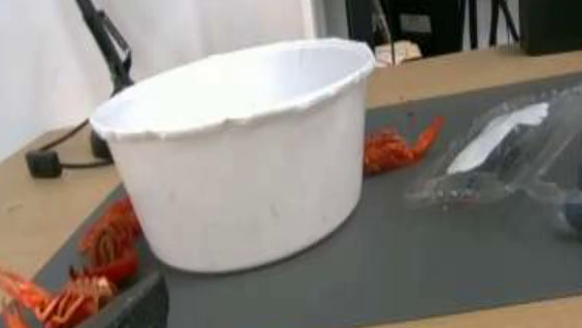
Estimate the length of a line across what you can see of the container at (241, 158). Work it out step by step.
True size ≈ 17.5 cm
Edges: (131, 195), (364, 118)
Size in pixels = √((364 - 131)² + (195 - 118)²) = 245 px
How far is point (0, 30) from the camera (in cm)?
82.8
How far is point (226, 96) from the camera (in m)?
0.511
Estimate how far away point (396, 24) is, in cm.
269.7
